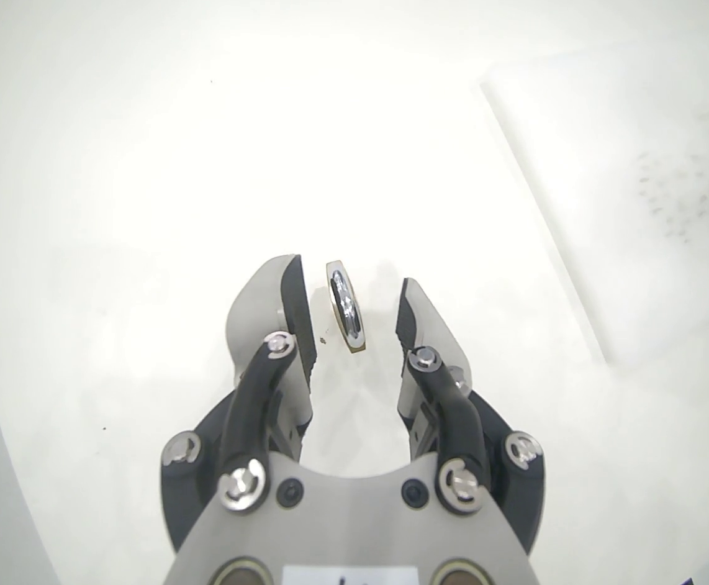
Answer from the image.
Q: Say which is nearer to the lens: the spot at pixel x=507, y=513 or the spot at pixel x=81, y=30.
A: The spot at pixel x=507, y=513.
Q: Say which is nearer to the lens: the spot at pixel x=97, y=225 or the spot at pixel x=241, y=560.
A: The spot at pixel x=241, y=560.
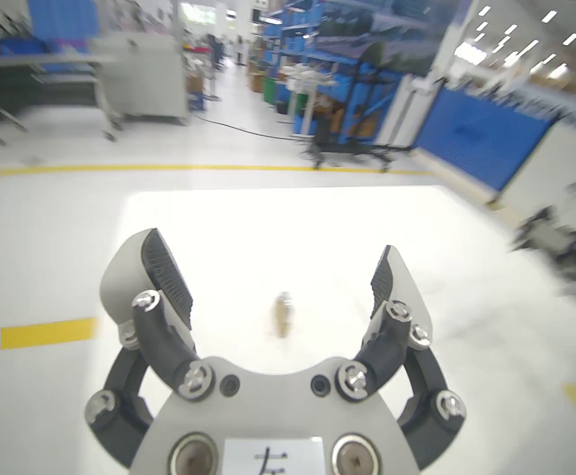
Q: Say which is nearer to the lens: the lock at x=282, y=315 or the spot at pixel x=301, y=180.
A: The lock at x=282, y=315.
Q: Say which is nearer to the lens: the spot at pixel x=436, y=64 or the spot at pixel x=296, y=179.
A: The spot at pixel x=296, y=179.
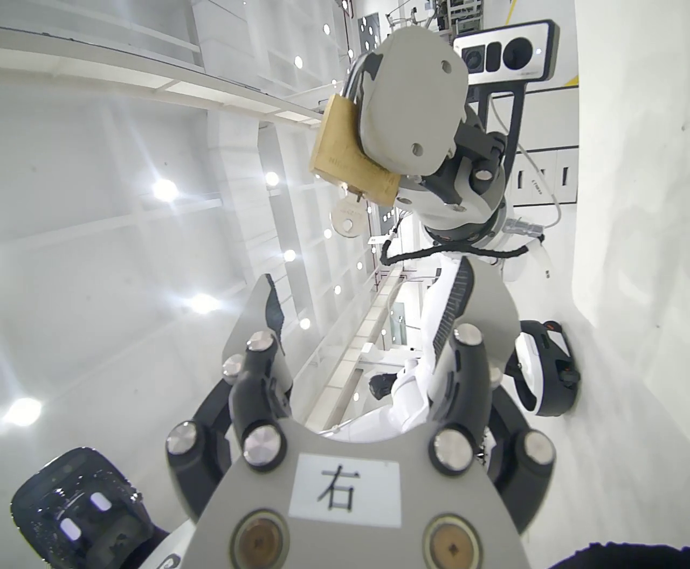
Q: Say which is nearer to the lens: the lock at x=350, y=157 or the spot at pixel x=221, y=106.
A: The lock at x=350, y=157.
Q: Say which is nearer to the lens: the spot at pixel x=280, y=175 or the spot at pixel x=99, y=159.
A: The spot at pixel x=99, y=159.
